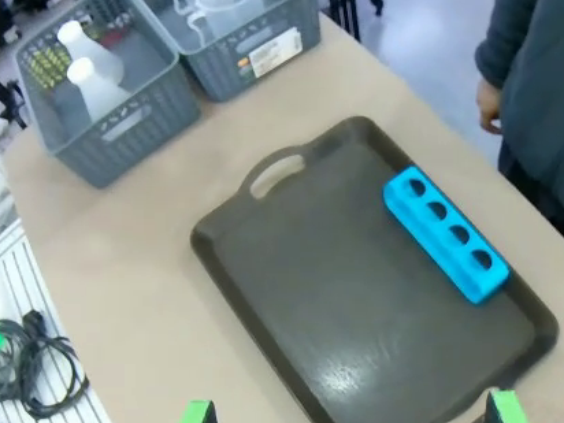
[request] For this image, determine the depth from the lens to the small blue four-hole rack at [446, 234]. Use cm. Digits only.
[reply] 55.4
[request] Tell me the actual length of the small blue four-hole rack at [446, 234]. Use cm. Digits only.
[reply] 17.5
